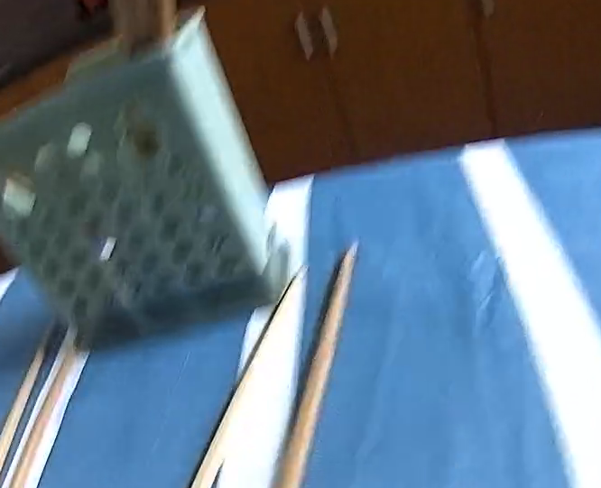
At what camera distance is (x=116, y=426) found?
0.249 meters

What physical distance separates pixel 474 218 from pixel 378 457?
15.8cm

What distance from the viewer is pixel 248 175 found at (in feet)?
0.930

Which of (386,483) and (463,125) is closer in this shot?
(386,483)

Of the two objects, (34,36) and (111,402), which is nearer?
(111,402)

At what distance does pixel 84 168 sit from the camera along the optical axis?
23.5 cm

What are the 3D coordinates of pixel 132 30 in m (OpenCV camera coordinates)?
(-0.065, -0.086, 0.200)

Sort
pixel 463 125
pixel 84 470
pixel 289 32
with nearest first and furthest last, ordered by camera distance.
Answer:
pixel 84 470 < pixel 289 32 < pixel 463 125

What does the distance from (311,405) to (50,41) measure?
151.5 cm

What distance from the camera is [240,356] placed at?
0.862 feet

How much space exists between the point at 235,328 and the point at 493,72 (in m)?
1.262

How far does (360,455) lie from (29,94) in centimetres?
151.6

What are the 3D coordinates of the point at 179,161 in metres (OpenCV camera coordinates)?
(-0.052, -0.037, 0.236)

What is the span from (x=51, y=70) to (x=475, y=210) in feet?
4.522

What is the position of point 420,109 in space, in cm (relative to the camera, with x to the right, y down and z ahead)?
(30.1, -35.8, 140.4)

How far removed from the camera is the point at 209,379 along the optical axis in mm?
257

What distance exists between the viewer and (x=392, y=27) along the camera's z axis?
50.47 inches

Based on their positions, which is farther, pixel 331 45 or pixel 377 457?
pixel 331 45

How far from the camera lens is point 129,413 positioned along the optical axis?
10.00 inches

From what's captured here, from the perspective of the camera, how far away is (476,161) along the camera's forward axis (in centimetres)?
35.4

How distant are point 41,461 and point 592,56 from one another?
4.830 ft

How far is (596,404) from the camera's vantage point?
0.594 ft

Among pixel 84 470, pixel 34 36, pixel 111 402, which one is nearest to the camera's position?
pixel 84 470
